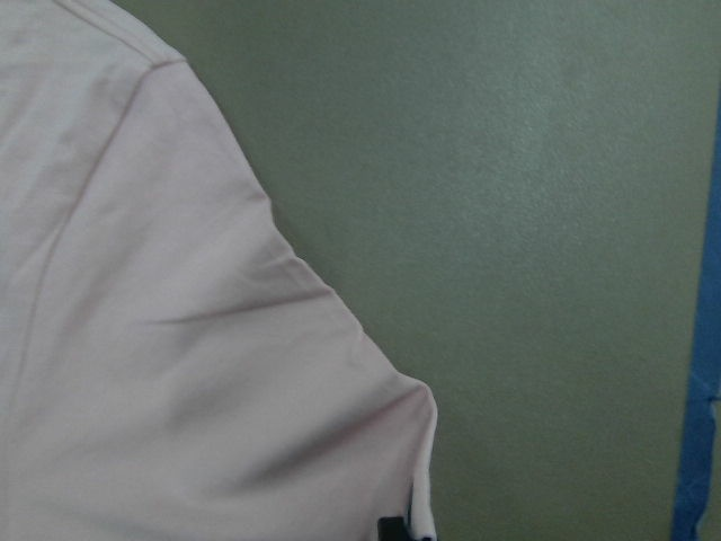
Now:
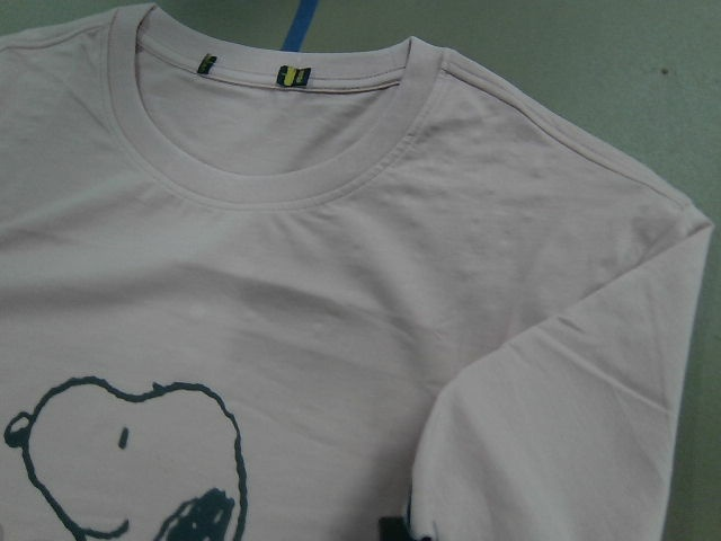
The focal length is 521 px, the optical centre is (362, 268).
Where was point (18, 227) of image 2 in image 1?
out of view
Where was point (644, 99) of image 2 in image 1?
out of view
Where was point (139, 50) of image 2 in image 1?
out of view
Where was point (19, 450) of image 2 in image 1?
out of view
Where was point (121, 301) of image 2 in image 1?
out of view
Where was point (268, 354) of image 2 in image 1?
out of view
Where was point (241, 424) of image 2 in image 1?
out of view
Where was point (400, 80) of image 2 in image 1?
out of view
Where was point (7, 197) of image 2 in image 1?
out of view
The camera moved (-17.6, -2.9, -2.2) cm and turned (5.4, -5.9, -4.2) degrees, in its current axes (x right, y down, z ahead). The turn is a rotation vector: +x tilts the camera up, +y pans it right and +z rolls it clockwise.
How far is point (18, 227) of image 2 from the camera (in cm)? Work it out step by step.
Match in image 1: out of view, so can't triangulate
Depth: about 27.3 cm
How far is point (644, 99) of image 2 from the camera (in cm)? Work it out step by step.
Match in image 1: out of view, so can't triangulate
Depth: about 24.7 cm
